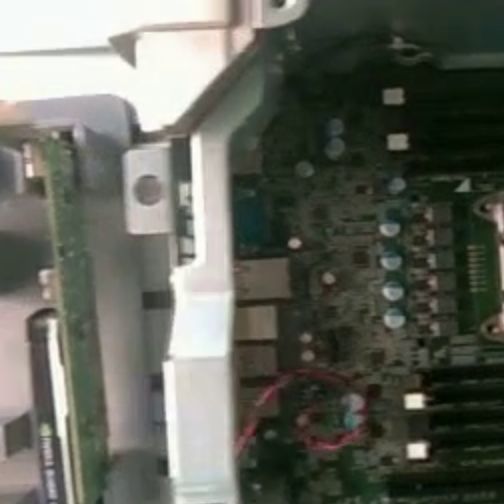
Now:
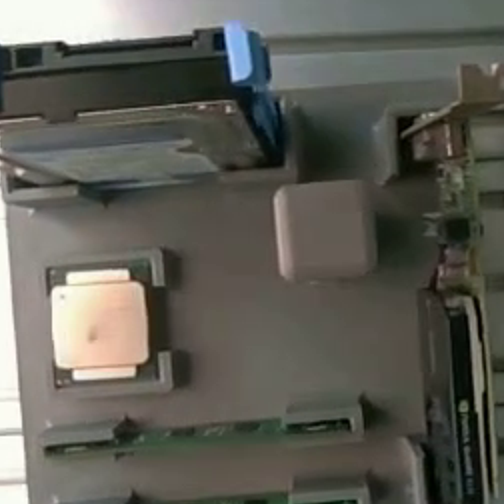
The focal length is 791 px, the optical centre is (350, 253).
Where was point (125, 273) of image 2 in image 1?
out of view
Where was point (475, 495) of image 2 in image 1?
out of view
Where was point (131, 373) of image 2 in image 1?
out of view
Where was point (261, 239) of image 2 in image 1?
out of view
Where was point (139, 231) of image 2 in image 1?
out of view
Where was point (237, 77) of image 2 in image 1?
out of view
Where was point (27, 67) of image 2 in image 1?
out of view
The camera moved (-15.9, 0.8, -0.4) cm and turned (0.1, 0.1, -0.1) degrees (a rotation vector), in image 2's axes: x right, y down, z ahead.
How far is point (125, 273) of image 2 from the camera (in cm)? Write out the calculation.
Match in image 1: out of view, so can't triangulate
Depth ≈ 35.8 cm
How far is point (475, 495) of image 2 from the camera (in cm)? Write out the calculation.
Match in image 1: out of view, so can't triangulate
Depth ≈ 30.1 cm
